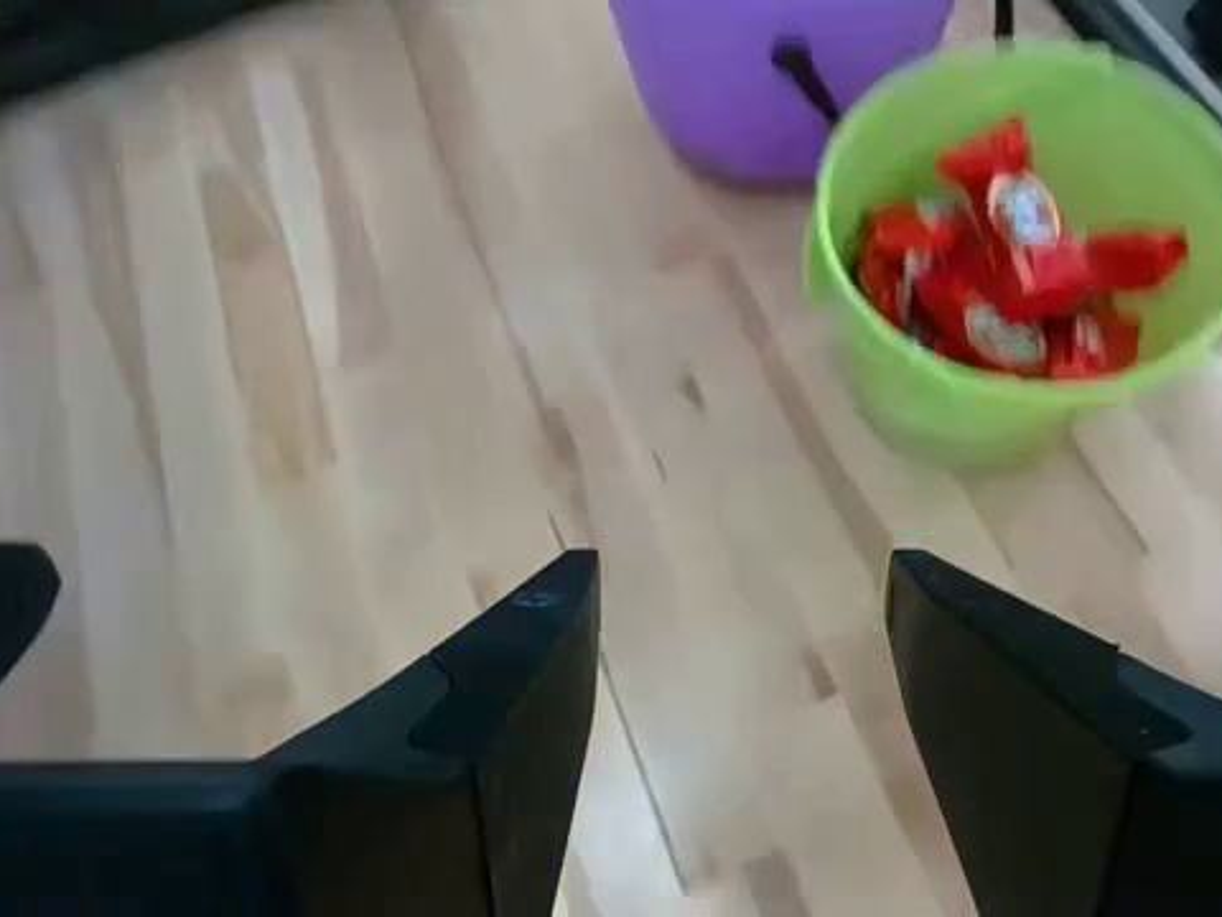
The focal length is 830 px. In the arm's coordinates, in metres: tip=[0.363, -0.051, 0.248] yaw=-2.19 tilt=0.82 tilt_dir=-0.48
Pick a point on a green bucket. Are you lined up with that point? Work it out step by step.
Green bucket: at (1034, 243)
Spot straight below the gripper: (800, 770)
Error right in the image ~ 0.099 m
Error up in the image ~ 0.177 m
Image right, in the arm's axes = (cos(yaw), sin(yaw)) = (cos(-2.19), sin(-2.19)) = (-0.580, -0.814)
Image up, in the arm's axes = (-sin(yaw), cos(yaw)) = (0.814, -0.580)
Move = error right * image right + error up * image up = 0.099 * (-0.580, -0.814) + 0.177 * (0.814, -0.580) = (0.087, -0.183) m
Goal = tip + move = (0.363, -0.051) + (0.087, -0.183) = (0.450, -0.234) m
Length of the move = sqrt(0.087**2 + (-0.183)**2) = 0.203 m
Lined up (within 0.02 m)? 0.203 >= 0.02, so no
